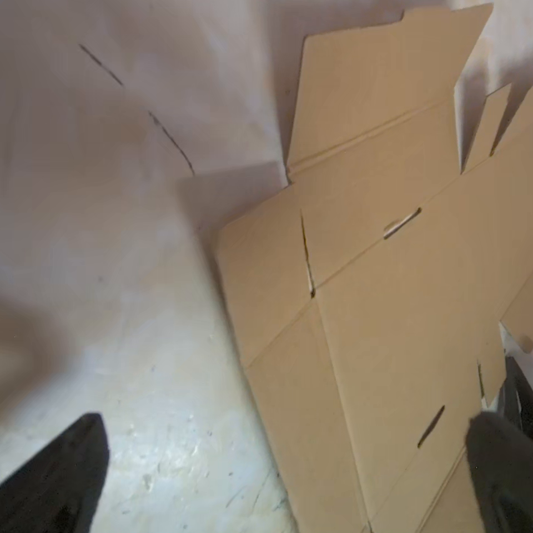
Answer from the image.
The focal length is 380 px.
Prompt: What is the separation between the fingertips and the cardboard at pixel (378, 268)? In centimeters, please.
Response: 12.2 cm

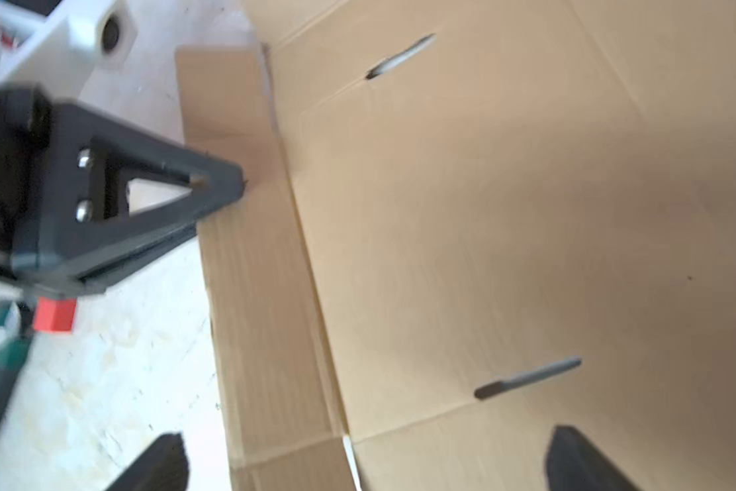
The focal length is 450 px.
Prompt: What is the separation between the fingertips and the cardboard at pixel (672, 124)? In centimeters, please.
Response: 15.1 cm

